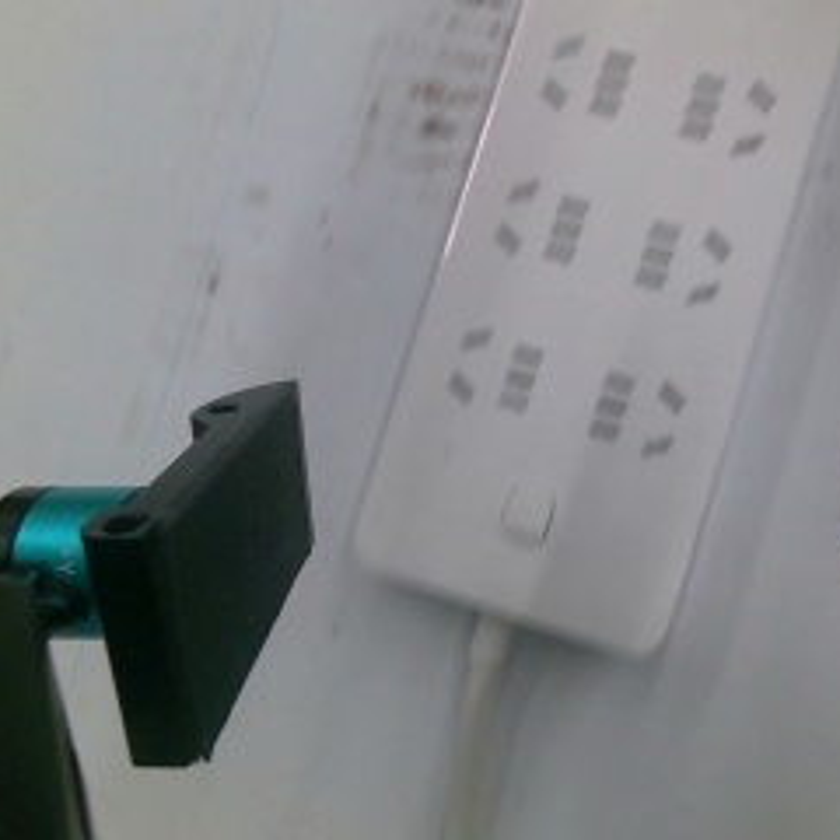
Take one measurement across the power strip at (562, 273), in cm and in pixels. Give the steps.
Real size: about 8.4 cm
Endpoints: (453, 239), (753, 334)
Apparent size = sqrt((753 - 453)^2 + (334 - 239)^2) = 315 px
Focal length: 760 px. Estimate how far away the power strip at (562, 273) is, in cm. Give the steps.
Distance from the camera = focal length * real size / apparent size = 760 * 8.4 / 315 = 20.3 cm
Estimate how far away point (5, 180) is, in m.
0.250
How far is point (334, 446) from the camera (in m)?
0.234
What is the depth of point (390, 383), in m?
0.234
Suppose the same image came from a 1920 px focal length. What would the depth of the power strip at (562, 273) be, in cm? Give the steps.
Distance from the camera = focal length * real size / apparent size = 1920 * 8.4 / 315 = 51.2 cm
